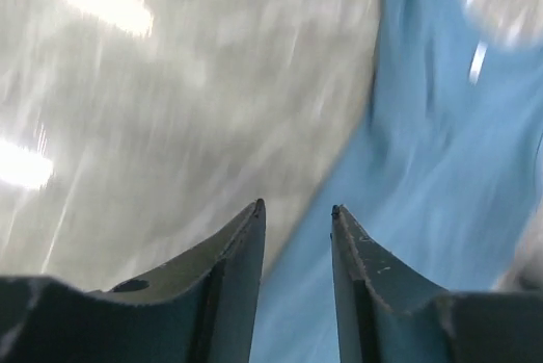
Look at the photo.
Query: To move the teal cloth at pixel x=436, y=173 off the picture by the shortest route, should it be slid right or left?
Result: right
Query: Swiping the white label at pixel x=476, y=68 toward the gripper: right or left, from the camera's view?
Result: left
